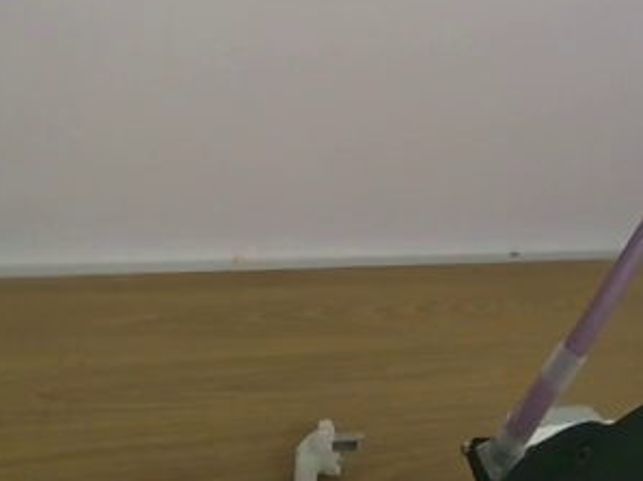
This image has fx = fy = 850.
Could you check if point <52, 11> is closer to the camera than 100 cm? Yep.
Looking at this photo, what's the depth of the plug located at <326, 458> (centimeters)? About 51.6 cm.
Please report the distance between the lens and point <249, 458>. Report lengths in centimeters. About 53.2 cm.
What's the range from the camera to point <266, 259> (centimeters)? About 73.3 cm.
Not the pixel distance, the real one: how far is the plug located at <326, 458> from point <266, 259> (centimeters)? About 25.0 cm.
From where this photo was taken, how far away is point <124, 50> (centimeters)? About 59.5 cm.
